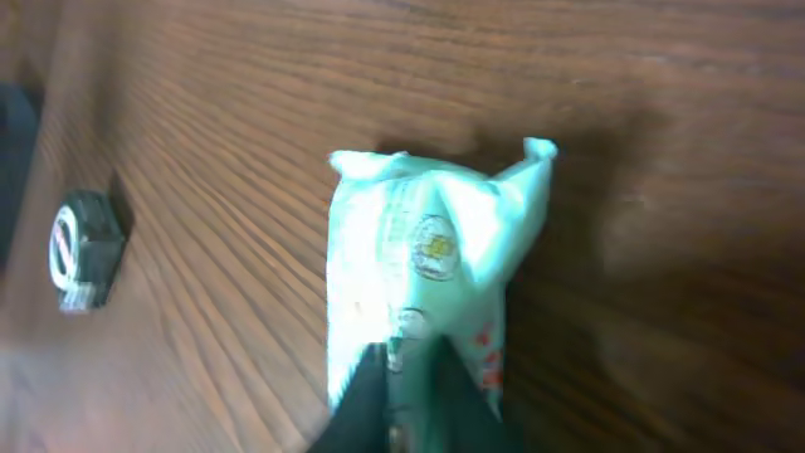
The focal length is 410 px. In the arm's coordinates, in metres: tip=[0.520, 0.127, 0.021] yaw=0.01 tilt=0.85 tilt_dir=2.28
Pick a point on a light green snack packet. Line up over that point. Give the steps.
Light green snack packet: at (428, 257)
Going straight down, the gripper lands at: (457, 360)
Gap right in the picture ≈ 0.013 m (measured parallel to the ground, though from here the point appears left of the landing spot)
Gap up in the picture ≈ 0.026 m
Picture right, in the arm's axes = (cos(yaw), sin(yaw)) = (cos(0.01), sin(0.01)) = (1.000, 0.010)
Picture up, in the arm's axes = (-sin(yaw), cos(yaw)) = (-0.010, 1.000)
Move = gap right × picture right + gap up × picture up = 0.013 × (1.000, 0.010) + 0.026 × (-0.010, 1.000) = (0.013, 0.026) m
Goal = tip + move = (0.520, 0.127) + (0.013, 0.026) = (0.533, 0.153) m
Distance to move = √(0.013² + 0.026²) = 0.029 m
Lined up already (within 0.02 m)? 0.029 ≥ 0.02, so no
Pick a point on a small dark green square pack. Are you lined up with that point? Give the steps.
Small dark green square pack: at (82, 246)
Going straight down, the gripper lands at: (457, 360)
Gap right in the picture ≈ -0.256 m
Gap up in the picture ≈ 0.049 m
Picture right, in the arm's axes = (cos(yaw), sin(yaw)) = (cos(0.01), sin(0.01)) = (1.000, 0.010)
Picture up, in the arm's axes = (-sin(yaw), cos(yaw)) = (-0.010, 1.000)
Move = gap right × picture right + gap up × picture up = -0.256 × (1.000, 0.010) + 0.049 × (-0.010, 1.000) = (-0.256, 0.046) m
Goal = tip + move = (0.520, 0.127) + (-0.256, 0.046) = (0.264, 0.173) m
Distance to move = √((-0.256)² + 0.046²) = 0.260 m
Lined up (within 0.02 m)? 0.260 ≥ 0.02, so no
